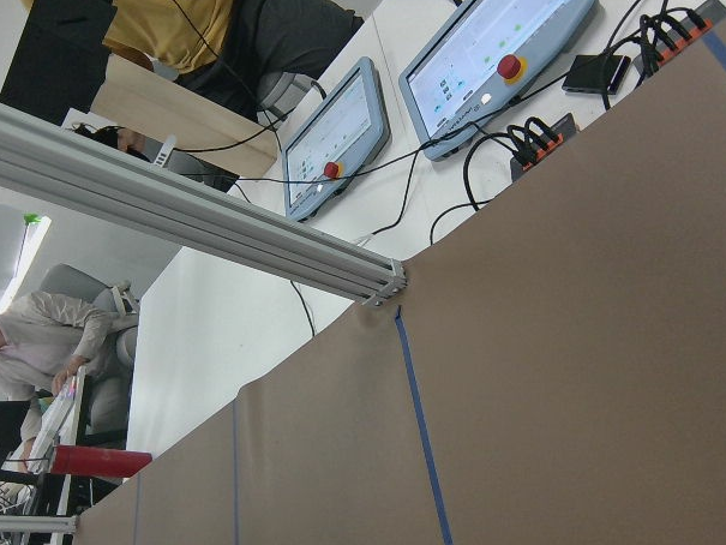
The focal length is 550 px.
The real-world distance between the spot at (371, 297) and the spot at (600, 389) is approximately twenty-nine centimetres.
Checking the spot at (342, 208) against the spot at (600, 389), the one with less depth is the spot at (600, 389).
From where the picture was taken, the spot at (287, 129) is about one hundred twenty-seven centimetres away.
